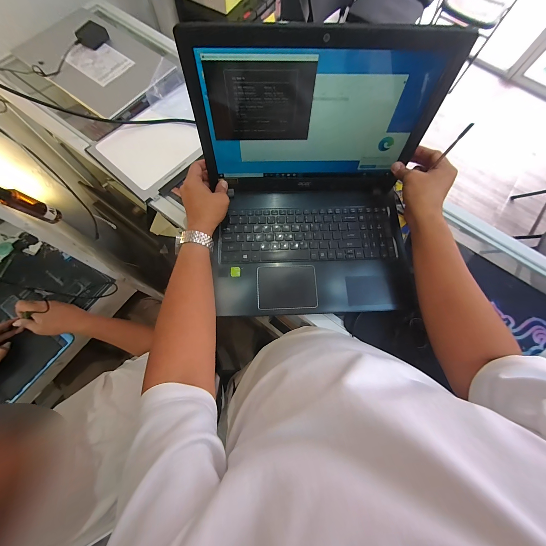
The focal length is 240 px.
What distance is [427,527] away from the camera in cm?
14.1

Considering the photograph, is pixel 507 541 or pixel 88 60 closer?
pixel 507 541

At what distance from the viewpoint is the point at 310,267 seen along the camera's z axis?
1.486 feet

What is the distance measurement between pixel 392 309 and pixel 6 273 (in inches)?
40.91

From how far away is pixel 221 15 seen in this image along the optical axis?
780 millimetres

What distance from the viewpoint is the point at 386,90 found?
14.74 inches

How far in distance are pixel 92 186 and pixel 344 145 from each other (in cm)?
99.3

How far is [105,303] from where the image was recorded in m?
0.710

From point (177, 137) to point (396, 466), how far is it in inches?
26.42

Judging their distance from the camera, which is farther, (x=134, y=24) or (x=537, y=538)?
(x=134, y=24)

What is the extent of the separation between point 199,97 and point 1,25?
83.2 cm

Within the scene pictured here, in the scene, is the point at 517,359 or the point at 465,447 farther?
the point at 517,359

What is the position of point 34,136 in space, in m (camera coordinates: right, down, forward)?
(-0.758, -0.434, 0.763)

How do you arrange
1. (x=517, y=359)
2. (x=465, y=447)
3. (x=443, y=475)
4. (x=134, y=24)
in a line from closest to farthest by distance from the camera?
(x=443, y=475), (x=465, y=447), (x=517, y=359), (x=134, y=24)

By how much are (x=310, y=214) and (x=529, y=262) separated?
47.6 centimetres

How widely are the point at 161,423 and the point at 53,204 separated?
102.6cm

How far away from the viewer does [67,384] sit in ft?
2.544

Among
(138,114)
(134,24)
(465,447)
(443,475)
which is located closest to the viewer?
(443,475)

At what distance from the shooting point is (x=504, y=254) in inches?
20.36

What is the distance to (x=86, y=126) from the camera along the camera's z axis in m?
0.742

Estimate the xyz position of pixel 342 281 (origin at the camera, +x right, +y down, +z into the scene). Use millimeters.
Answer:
(129, 16, 450)

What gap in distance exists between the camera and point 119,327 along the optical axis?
2.362ft

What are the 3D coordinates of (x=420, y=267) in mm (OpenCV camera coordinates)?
(252, -10, 410)
